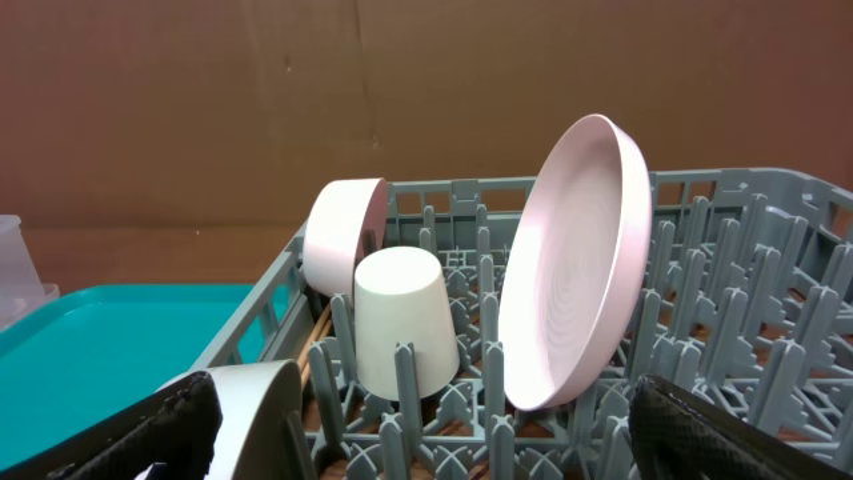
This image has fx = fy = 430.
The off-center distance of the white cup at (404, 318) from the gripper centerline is 1.2 centimetres left.
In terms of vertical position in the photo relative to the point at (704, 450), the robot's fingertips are further up.
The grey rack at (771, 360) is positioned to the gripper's right.
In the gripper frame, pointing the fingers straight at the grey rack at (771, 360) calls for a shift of 18.8 centimetres right and 8.6 centimetres down.
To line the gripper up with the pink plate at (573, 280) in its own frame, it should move 10.0 centimetres right and 7.5 centimetres down.
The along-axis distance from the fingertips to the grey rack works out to 11.4 centimetres.
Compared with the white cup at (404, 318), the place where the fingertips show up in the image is lower.
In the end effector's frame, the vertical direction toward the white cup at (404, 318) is down.
